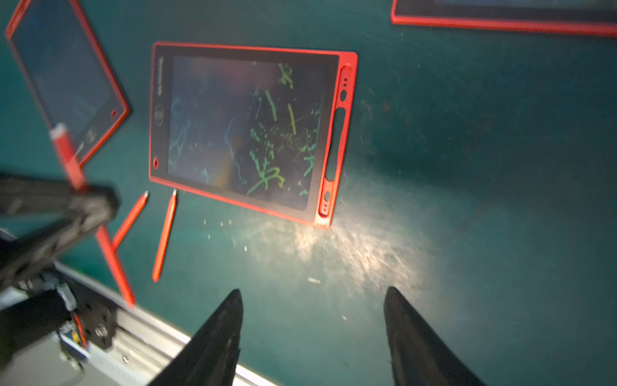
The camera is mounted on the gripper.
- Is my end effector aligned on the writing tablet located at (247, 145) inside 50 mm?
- Nope.
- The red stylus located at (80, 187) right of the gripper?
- Nope.
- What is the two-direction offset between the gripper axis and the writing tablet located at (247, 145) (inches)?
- 2.6 in to the left, then 0.9 in up.
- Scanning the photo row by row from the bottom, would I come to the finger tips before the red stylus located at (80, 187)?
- Yep.
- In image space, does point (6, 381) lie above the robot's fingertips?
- Nope.
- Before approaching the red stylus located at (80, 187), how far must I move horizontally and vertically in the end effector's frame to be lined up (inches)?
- 4.9 in to the left, then 1.4 in up.
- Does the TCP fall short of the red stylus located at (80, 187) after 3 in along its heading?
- Nope.
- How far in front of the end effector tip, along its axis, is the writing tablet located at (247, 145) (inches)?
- 5.8 in.
